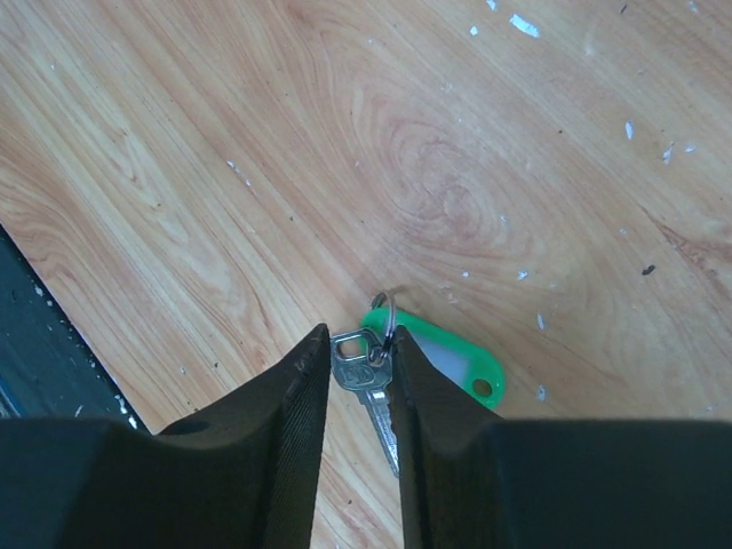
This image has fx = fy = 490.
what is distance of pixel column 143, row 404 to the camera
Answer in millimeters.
216 mm.
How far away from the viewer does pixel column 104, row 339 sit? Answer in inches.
8.7 in.
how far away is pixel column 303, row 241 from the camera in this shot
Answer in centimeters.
16.7 cm.
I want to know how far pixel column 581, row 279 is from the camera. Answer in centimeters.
13.0 cm.
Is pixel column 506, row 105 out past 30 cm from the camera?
No.
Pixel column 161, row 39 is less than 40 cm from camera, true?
Yes.
